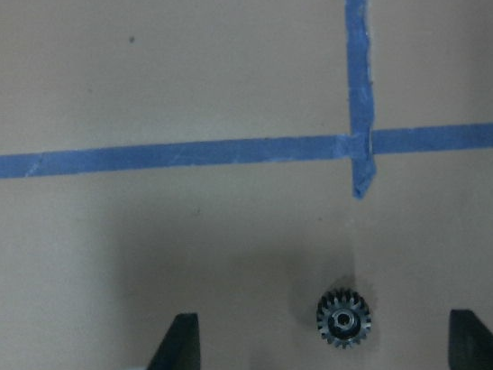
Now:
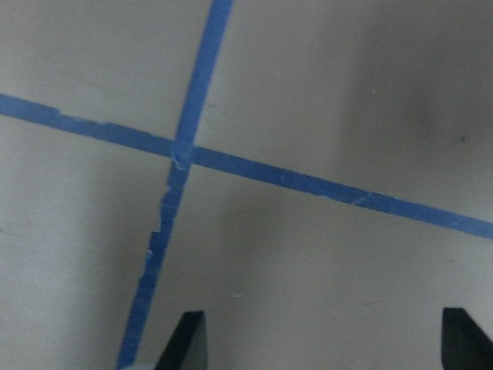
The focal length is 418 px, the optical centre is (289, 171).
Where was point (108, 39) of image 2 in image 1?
out of view
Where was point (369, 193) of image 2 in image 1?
[42, 155]
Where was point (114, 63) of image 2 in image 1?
out of view
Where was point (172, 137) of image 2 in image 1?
out of view
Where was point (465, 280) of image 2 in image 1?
[231, 232]
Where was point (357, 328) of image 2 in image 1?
[108, 340]
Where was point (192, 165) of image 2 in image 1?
out of view
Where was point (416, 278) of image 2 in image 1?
[158, 249]
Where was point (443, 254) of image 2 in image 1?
[181, 205]
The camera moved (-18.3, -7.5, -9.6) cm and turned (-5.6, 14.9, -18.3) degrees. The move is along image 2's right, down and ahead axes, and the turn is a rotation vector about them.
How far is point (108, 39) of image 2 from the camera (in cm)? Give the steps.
Same point in image 1: out of view, so can't triangulate
Estimated depth ~ 20.2 cm
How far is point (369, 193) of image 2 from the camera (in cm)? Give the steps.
Same point in image 1: (42, 155)
Lens distortion: small
With the camera's turn undone = (42, 155) rotated by (5.6, -14.9, 18.3) degrees = (-110, -10)
Shift in x = -110 - 369 = -479 px
Pixels from centre = -110 - 289 = -399 px
Depth = (focal length * move right - pixels from centre * move ahead) / shift = (418 * (-18.3) - (-399) * (-9.6)) / (-479) = (-7649.4 - 3830.4) / (-479) = -11479.8 / (-479) = 24.0 cm
